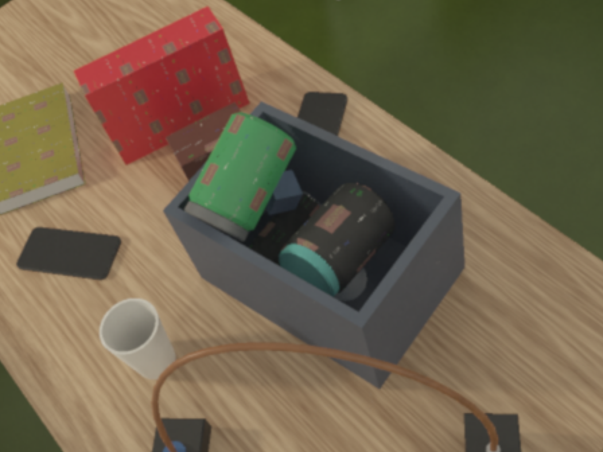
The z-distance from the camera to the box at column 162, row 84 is 1209 mm.
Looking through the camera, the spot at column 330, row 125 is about 1254 mm away.
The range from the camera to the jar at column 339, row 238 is 976 mm.
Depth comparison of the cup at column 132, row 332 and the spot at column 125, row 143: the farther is the spot at column 125, row 143.
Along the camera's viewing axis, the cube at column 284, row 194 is 1082 mm out.
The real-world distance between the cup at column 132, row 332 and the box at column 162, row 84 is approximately 372 mm.
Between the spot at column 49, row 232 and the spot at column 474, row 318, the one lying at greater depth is the spot at column 49, row 232.
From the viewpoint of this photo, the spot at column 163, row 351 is 1044 mm away.
